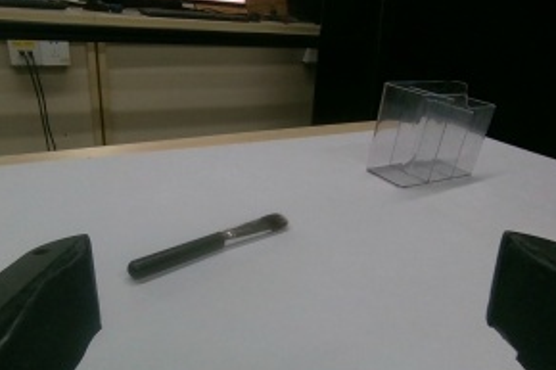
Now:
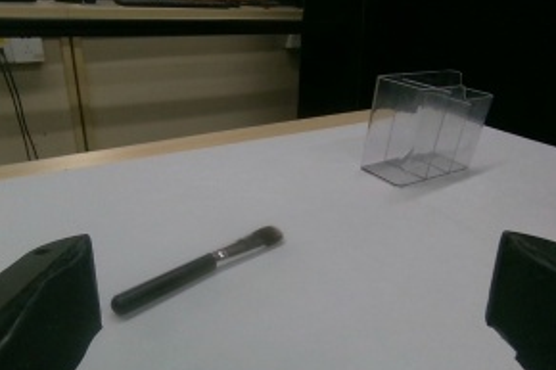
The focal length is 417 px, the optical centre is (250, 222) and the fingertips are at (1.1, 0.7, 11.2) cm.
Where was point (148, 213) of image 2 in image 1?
[162, 197]
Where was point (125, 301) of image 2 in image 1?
[140, 267]
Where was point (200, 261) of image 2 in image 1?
[210, 238]
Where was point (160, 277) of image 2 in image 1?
[172, 248]
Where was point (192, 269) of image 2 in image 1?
[202, 244]
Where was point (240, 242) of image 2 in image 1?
[248, 225]
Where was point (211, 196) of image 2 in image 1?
[223, 186]
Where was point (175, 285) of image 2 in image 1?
[186, 257]
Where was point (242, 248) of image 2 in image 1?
[249, 230]
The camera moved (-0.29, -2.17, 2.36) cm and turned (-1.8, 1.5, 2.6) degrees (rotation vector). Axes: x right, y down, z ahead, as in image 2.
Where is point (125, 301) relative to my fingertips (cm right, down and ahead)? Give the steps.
In image 1: (140, 267)
Lens distortion: small
Corrected for the turn = (140, 267) rotated by (1.8, -1.5, -2.6) degrees = (130, 259)
Shift in y = 259 - 301 = -42 px
Pixels from centre = 259 - 222 = 37 px
Depth = (focal length × move down - pixels from centre × move ahead) / shift = (417 × (-2.17) - 37 × 2.36) / (-42) = (-904.89 - 87.32) / (-42) = -992.21 / (-42) = 23.6 cm
Right of the camera = (x - centre x) × depth / focal length = (125 - 250) × 23.6 / 417 = -7.1 cm
Down from the camera = (y - centre y) × depth / focal length = (301 - 222) × 23.6 / 417 = 4.5 cm
From the fingertips = (right, down, depth) - fingertips = (-7.1, 4.5, 23.6) - (1.1, 0.7, 11.2) = (-8.2, 3.8, 12.4) cm
Between the fingers? no
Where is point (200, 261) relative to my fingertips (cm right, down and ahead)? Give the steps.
In image 1: (210, 238)
Lens distortion: small
Corrected for the turn = (210, 238) rotated by (1.8, -1.5, -2.6) degrees = (199, 227)
Shift in y = 227 - 261 = -34 px
Pixels from centre = 227 - 222 = 5 px
Depth = (focal length × move down - pixels from centre × move ahead) / shift = (417 × (-2.17) - 5 × 2.36) / (-34) = (-904.89 - 11.8) / (-34) = -916.69 / (-34) = 27.0 cm
Right of the camera = (x - centre x) × depth / focal length = (200 - 250) × 27.0 / 417 = -3.2 cm
Down from the camera = (y - centre y) × depth / focal length = (261 - 222) × 27.0 / 417 = 2.5 cm
From the fingertips = (right, down, depth) - fingertips = (-3.2, 2.5, 27.0) - (1.1, 0.7, 11.2) = (-4.3, 1.8, 15.8) cm
Between the fingers? no
